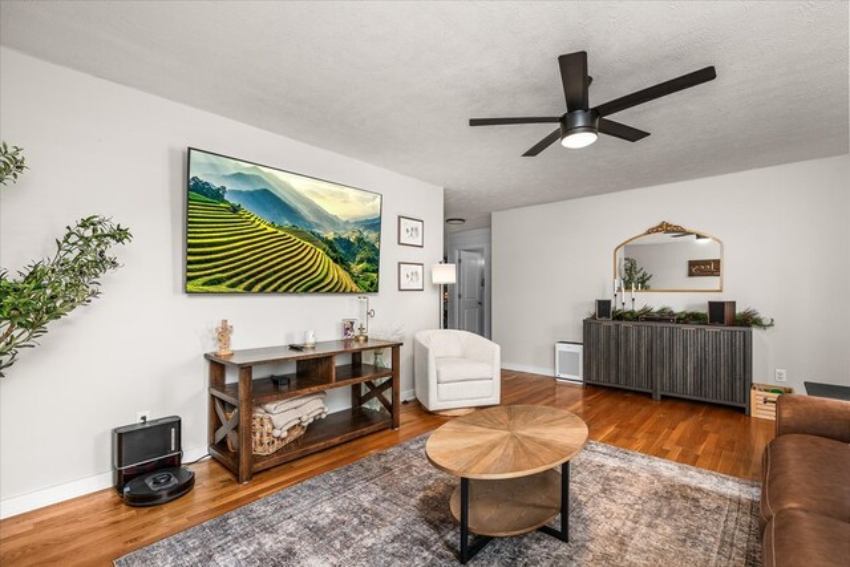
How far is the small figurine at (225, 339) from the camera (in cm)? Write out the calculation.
Opposite edges: (224, 318), (224, 356)
True size ≈ 26.9 cm
Apparent size = 356 - 318 = 38 px
Focal length ≈ 390 px
Depth = focal length · true size / apparent size = 390 · 26.9 / 38 = 276.1 cm
